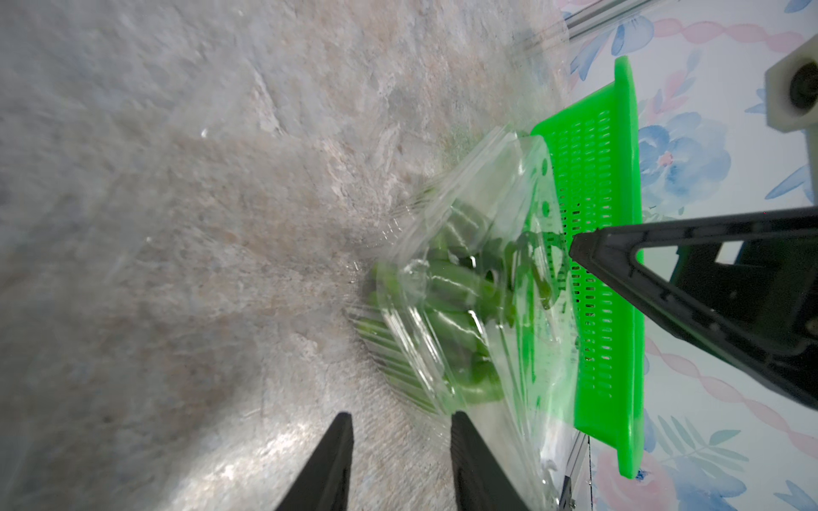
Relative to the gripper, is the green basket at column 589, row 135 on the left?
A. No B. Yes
A. No
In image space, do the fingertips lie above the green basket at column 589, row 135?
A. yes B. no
B. no
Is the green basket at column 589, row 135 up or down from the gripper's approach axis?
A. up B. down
A. up
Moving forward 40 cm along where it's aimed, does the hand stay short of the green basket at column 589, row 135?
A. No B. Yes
A. No
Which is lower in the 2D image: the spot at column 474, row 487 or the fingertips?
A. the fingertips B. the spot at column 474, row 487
B. the spot at column 474, row 487
